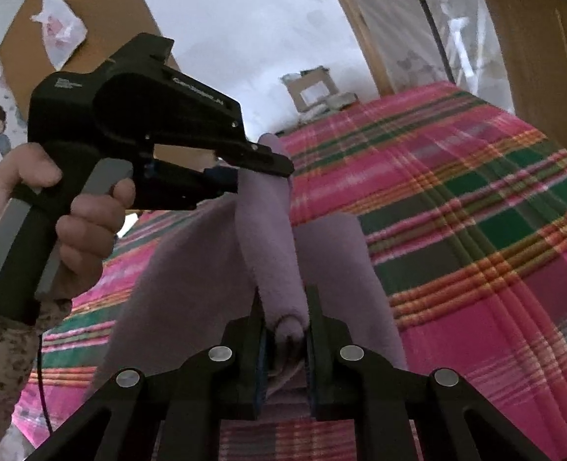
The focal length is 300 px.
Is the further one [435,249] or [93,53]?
[93,53]

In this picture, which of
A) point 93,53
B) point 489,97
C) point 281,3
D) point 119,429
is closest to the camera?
point 119,429

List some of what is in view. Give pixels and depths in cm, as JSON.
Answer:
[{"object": "wooden wardrobe", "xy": [94, 5], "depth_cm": 89.9}, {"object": "plaid bed cover", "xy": [512, 246], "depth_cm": 16.5}]

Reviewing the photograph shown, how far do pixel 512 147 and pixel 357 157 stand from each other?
0.21m

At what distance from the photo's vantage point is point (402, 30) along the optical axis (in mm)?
1349

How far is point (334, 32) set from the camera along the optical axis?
1.23 meters

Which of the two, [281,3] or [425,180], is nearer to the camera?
[425,180]

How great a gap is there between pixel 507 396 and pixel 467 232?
0.13 meters

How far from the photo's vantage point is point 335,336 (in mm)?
91

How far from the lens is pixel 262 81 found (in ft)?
4.79

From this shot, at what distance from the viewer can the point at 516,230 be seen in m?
0.17

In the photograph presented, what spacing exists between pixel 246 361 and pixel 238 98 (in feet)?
5.46

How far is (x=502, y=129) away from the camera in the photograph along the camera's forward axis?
0.28m

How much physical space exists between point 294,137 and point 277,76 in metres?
0.99

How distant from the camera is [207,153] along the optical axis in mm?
1573

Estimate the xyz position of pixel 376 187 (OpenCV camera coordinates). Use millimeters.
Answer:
(100, -46, 313)

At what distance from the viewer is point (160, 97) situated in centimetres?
13.9

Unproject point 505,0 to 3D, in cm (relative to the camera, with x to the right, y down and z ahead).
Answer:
(103.4, -105.5, 80.2)
